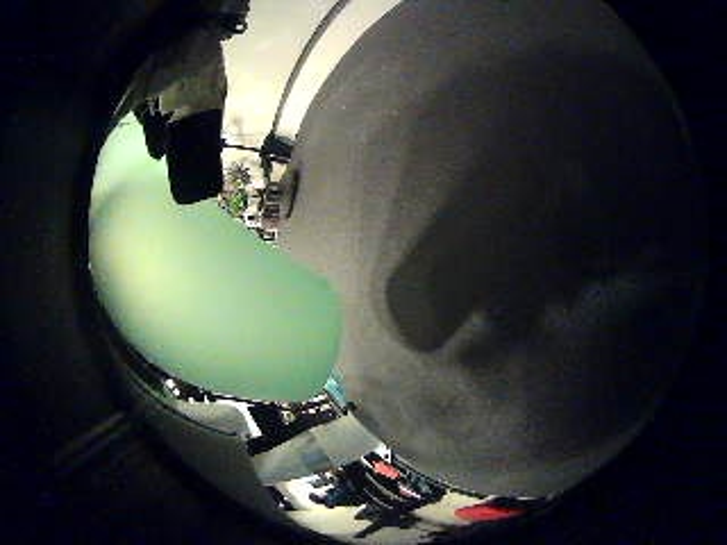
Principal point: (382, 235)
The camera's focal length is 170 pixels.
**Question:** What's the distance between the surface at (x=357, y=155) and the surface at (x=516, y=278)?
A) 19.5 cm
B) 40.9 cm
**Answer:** A)

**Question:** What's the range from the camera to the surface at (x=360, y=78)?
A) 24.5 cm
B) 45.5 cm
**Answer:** A)

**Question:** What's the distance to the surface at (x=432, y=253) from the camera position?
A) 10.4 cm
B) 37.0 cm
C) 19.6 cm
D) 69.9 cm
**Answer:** A)

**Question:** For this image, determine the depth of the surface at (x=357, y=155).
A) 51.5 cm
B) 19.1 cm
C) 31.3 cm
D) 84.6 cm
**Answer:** B)

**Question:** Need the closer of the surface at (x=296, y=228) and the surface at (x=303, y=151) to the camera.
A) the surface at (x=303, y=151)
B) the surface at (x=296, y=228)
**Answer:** B)

